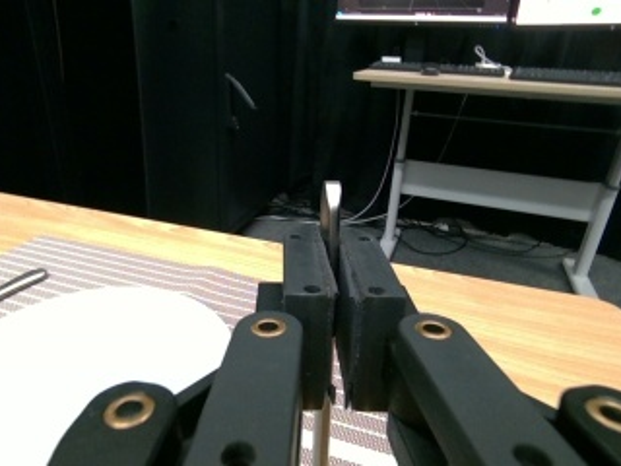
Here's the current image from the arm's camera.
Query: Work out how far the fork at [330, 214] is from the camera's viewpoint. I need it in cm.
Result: 9.9 cm
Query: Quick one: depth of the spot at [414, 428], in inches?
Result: 2.8 in
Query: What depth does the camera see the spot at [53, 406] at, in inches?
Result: 10.1 in
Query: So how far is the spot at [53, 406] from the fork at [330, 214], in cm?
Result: 25.8 cm
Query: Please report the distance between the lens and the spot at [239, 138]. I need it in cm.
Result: 162.7 cm
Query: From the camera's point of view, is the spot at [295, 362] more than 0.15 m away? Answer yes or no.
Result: no
